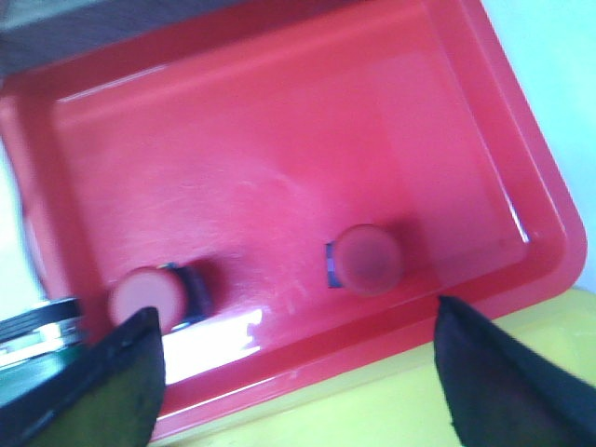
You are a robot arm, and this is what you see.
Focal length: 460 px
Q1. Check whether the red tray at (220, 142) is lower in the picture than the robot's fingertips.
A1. Nope

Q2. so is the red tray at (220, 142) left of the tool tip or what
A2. Yep

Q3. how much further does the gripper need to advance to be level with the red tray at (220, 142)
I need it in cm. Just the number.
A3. 22.8

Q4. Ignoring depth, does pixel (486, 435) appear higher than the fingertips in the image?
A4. Nope

